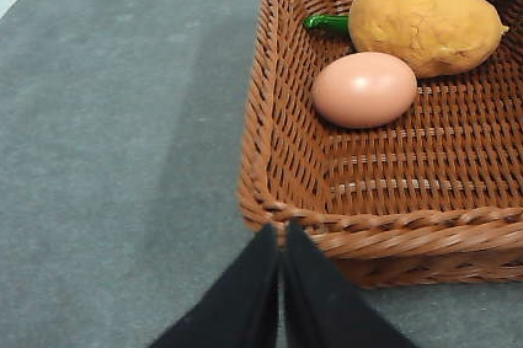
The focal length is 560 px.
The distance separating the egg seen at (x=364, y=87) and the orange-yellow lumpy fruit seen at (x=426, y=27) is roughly 0.057 m.
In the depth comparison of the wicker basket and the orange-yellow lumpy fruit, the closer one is the wicker basket.
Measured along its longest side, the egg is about 0.060 m.
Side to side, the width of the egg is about 0.042 m.
